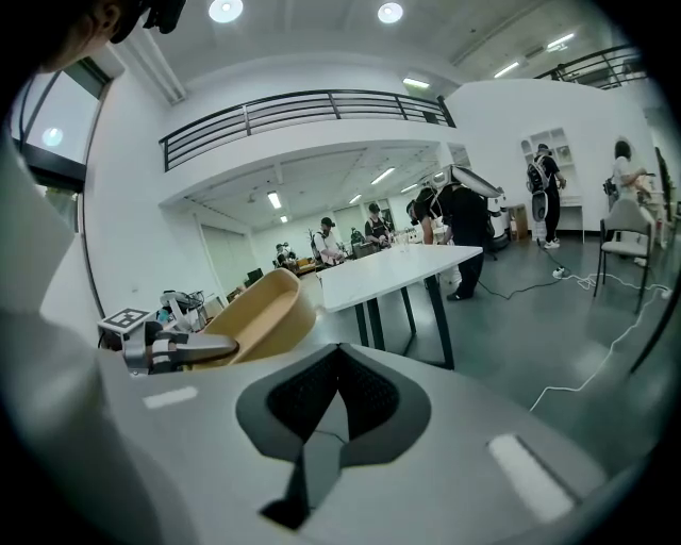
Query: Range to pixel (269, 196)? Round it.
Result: Roughly 3.26 m from the viewpoint.
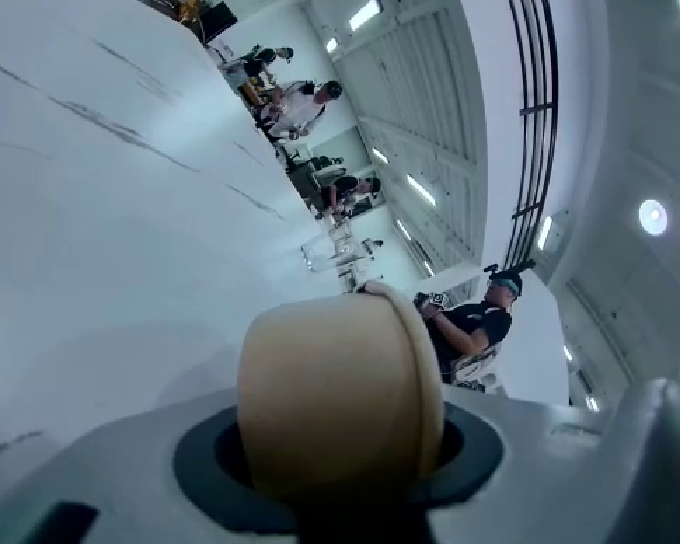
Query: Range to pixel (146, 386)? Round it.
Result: Roughly 0.07 m from the viewpoint.
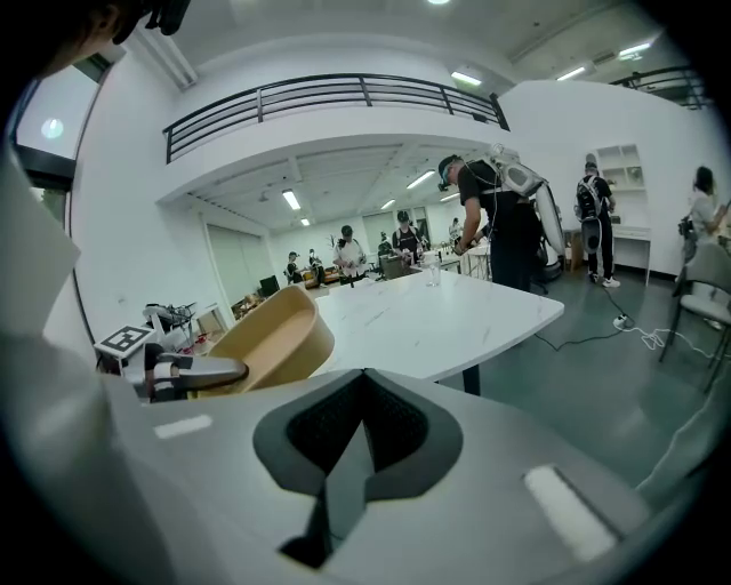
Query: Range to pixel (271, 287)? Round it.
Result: Roughly 4.74 m from the viewpoint.
